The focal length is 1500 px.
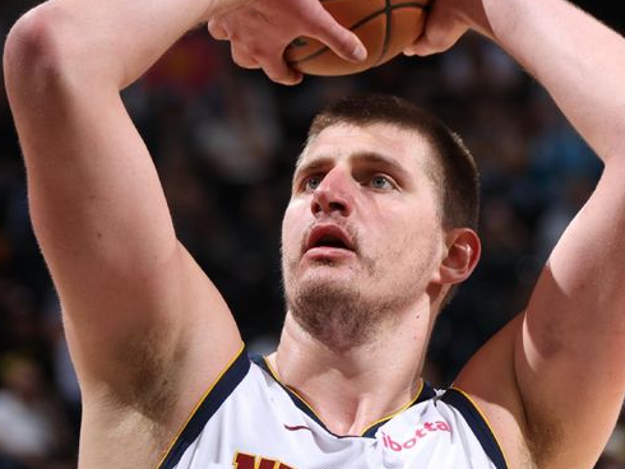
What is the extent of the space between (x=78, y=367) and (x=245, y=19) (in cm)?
89

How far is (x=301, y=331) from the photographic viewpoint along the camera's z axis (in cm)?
353

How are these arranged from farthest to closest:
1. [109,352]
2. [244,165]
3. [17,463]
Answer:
[244,165] → [17,463] → [109,352]

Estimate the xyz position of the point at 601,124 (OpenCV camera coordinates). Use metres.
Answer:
(0.64, -0.25, 3.32)

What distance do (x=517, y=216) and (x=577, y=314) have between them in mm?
7815

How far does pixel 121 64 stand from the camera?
10.1ft

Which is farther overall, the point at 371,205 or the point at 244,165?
the point at 244,165

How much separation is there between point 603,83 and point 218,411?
44.4 inches

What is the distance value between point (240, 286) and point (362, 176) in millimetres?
7101

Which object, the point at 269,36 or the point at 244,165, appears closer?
the point at 269,36

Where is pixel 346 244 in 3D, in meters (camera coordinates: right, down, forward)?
(0.08, 0.02, 3.42)

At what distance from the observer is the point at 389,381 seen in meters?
3.55

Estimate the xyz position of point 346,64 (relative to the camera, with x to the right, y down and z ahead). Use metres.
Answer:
(0.08, -0.41, 3.58)

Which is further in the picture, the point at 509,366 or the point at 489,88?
the point at 489,88

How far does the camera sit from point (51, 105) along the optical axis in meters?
2.96

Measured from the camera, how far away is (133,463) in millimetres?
3184

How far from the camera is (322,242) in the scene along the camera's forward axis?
136 inches

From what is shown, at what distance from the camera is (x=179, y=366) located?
3.26 metres

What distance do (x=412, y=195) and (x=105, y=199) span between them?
85 cm

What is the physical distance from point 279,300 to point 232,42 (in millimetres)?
6984

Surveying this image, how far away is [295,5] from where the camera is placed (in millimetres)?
3332

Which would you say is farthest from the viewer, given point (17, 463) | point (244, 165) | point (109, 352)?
point (244, 165)

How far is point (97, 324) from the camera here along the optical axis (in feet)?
10.2
